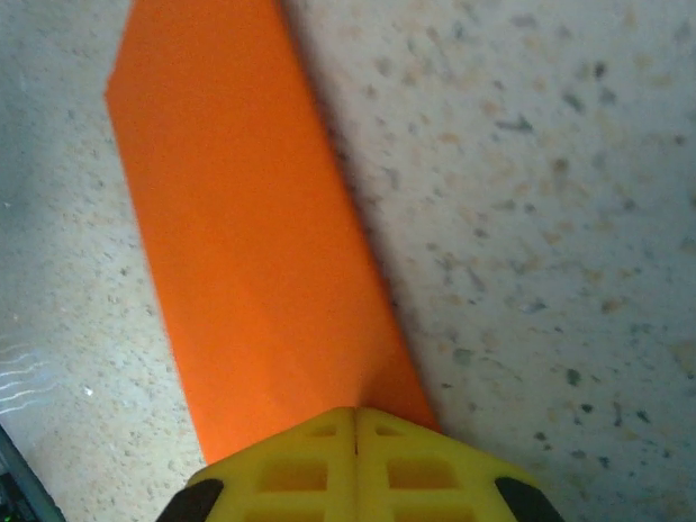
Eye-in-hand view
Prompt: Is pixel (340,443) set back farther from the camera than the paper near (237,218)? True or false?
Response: false

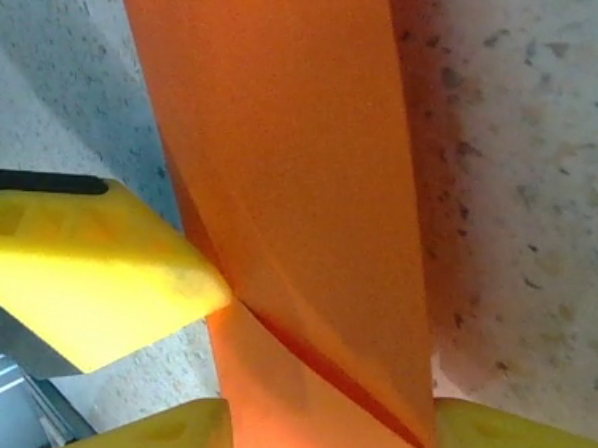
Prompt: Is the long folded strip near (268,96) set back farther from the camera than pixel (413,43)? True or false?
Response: true

